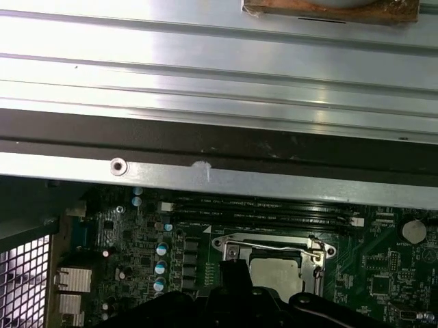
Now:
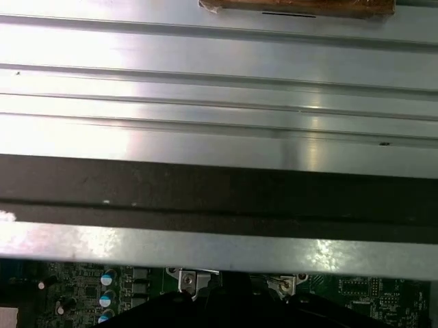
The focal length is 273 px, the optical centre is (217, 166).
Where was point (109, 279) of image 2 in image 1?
[164, 250]
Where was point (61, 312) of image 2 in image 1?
[123, 277]
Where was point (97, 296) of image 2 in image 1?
[151, 266]
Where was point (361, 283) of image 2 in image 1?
[381, 260]
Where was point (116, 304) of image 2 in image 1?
[167, 273]
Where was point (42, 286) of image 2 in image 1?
[106, 254]
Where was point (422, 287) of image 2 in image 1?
[435, 264]
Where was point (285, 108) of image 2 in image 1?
[316, 104]
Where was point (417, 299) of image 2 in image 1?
[430, 274]
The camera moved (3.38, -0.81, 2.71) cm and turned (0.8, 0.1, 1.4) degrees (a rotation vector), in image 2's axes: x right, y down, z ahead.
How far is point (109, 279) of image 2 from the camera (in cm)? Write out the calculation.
Same point in image 1: (164, 250)
Lens distortion: small
Corrected for the turn = (164, 250) rotated by (-0.8, -0.1, -1.4) degrees = (165, 256)
Parallax in x = 165 - 109 = 56 px
Pixels from centre = 165 - 217 = -52 px
Depth = (focal length × move right - pixels from centre × move ahead) / parallax = (273 × 3.38 - (-52) × 2.71) / 56 = (922.74 - (-140.92)) / 56 = 1063.66 / 56 = 19.0 cm
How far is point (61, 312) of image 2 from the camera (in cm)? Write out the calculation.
Same point in image 1: (123, 277)
Lens distortion: small
Corrected for the turn = (123, 277) rotated by (-0.8, -0.1, -1.4) degrees = (125, 284)
Parallax in x = 125 - 61 = 64 px
Pixels from centre = 125 - 217 = -92 px
Depth = (focal length × move right - pixels from centre × move ahead) / parallax = (273 × 3.38 - (-92) × 2.71) / 64 = (922.74 - (-249.32)) / 64 = 1172.06 / 64 = 18.3 cm
